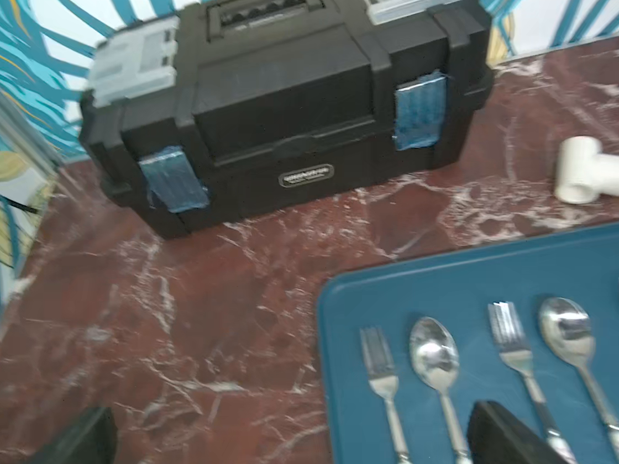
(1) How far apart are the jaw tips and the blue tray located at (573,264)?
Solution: About 15 inches.
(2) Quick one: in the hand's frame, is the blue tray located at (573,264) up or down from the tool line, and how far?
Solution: Down 5 inches.
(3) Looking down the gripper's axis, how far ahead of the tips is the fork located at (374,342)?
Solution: About 7 inches.
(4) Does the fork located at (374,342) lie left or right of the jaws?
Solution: Right.
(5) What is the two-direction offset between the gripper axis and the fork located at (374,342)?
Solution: Right 3 inches, then down 7 inches.
